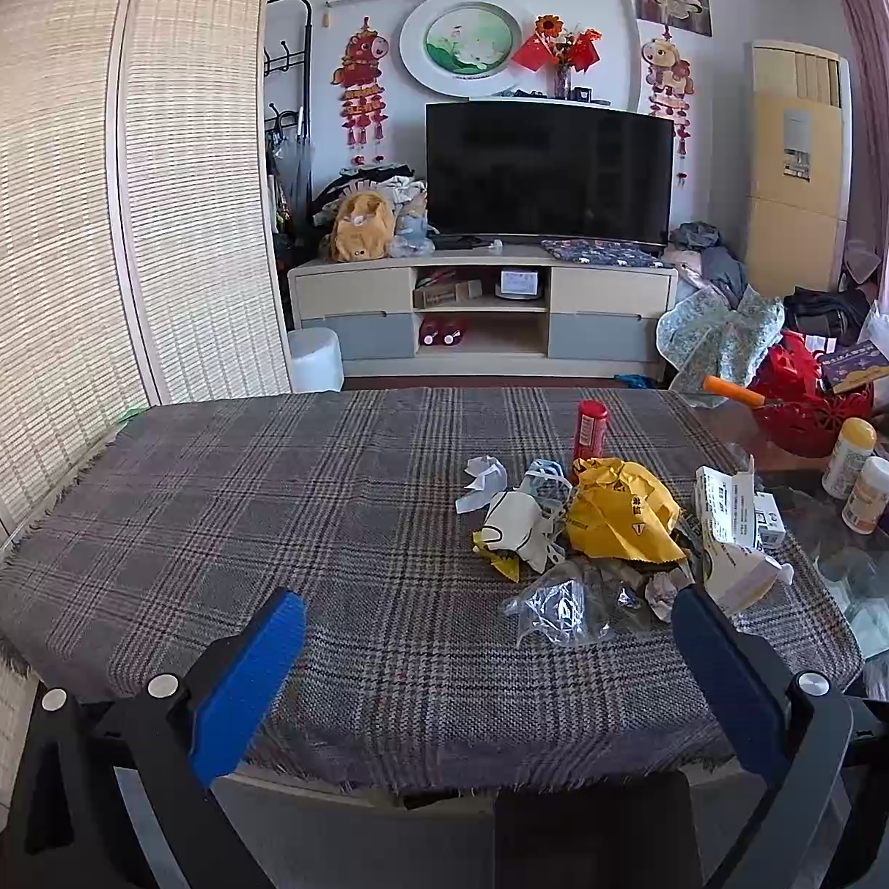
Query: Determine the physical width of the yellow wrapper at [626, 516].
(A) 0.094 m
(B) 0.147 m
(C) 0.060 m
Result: A
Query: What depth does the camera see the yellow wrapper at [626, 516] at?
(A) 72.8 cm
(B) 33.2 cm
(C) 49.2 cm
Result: B
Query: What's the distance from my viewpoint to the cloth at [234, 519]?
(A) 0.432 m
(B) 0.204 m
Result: A
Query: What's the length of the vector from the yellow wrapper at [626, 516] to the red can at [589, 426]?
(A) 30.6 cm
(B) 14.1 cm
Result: B
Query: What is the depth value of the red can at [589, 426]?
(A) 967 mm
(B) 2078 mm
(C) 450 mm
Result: C
